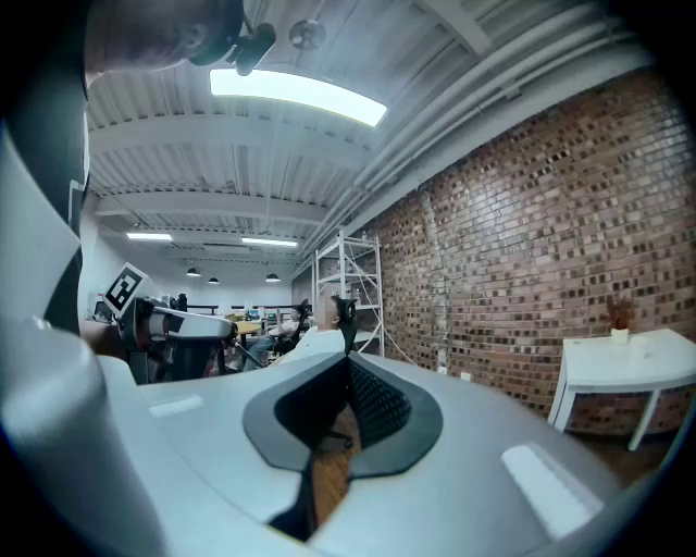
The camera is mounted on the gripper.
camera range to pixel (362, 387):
0.09 metres.
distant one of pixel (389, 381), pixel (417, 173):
Pixel (417, 173).
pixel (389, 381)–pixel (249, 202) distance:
3.28 metres.
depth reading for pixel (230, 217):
2.94 metres.
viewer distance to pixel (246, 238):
3.15 metres.
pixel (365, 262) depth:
2.60 metres.
